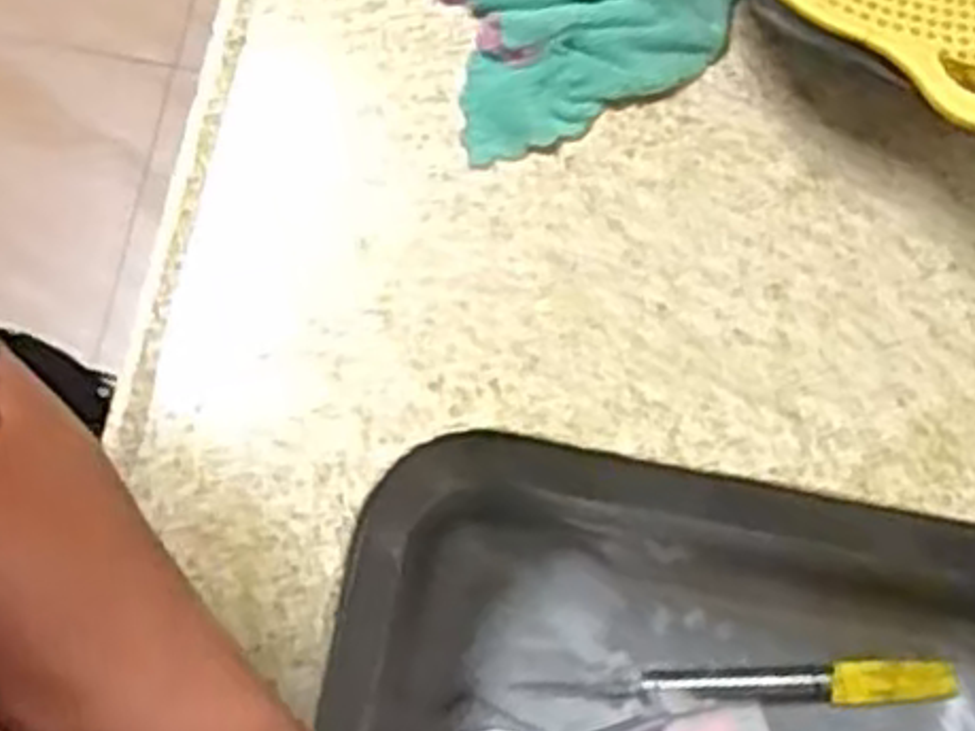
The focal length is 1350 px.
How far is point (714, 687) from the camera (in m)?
0.748
